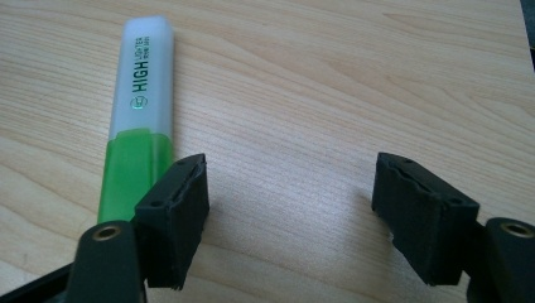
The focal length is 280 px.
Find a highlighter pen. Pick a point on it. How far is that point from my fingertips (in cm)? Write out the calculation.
Where the fingertips would meet: pixel (288, 167), depth ≈ 11.2 cm
Highlighter pen: pixel (140, 147), depth ≈ 10.6 cm
Forward = object depth - fingertip depth = 10.6 - 11.2 = -0.6 cm
Right of the fingertips ≈ -5.8 cm
Down from the fingertips ≈ -0.8 cm
Distance = sqrt(forward^2 + right^2 + down^2) = sqrt((-0.6)^2 + (-5.8)^2 + (-0.8)^2) = 5.9 cm
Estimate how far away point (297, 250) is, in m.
0.101
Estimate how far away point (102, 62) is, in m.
0.151
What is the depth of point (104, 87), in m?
0.141
